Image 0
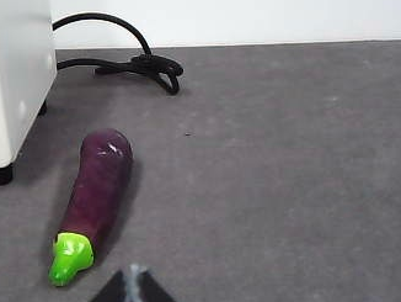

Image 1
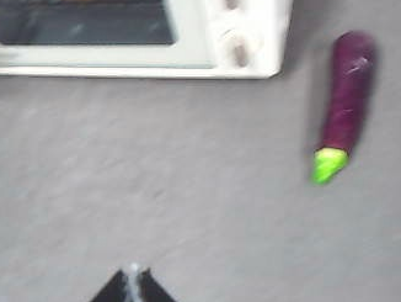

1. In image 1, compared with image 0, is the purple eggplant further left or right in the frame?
Right
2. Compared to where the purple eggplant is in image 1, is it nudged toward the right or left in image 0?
Left
